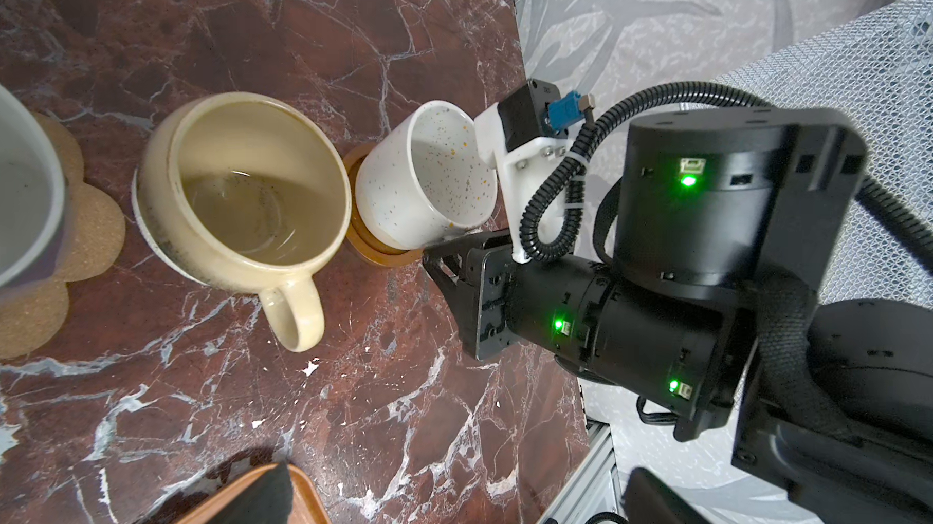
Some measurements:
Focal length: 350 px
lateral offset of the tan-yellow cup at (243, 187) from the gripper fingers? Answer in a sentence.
Centering the tool tip on the tan-yellow cup at (243, 187) calls for a sideways translation of 148 mm left.
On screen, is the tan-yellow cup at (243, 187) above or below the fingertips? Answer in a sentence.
In the frame, the tan-yellow cup at (243, 187) is above the fingertips.
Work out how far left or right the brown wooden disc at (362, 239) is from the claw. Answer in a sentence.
The left-right offset of the brown wooden disc at (362, 239) with respect to the end effector is 80 mm left.
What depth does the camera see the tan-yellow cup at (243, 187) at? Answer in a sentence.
The tan-yellow cup at (243, 187) appears at a camera distance of 245 mm.
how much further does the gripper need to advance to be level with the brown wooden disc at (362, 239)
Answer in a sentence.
The approach-axis offset between the TCP and the brown wooden disc at (362, 239) is 233 mm.
